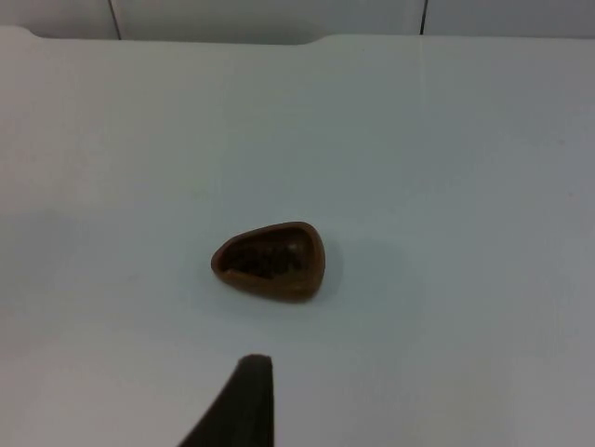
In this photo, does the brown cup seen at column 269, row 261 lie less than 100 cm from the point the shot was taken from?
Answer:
yes
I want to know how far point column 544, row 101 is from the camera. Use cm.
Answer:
63.6
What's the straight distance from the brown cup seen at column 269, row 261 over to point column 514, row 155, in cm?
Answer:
27.9
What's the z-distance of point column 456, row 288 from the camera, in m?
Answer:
0.473
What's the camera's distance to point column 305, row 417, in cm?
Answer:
40.3
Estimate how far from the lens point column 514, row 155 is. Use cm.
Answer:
57.7
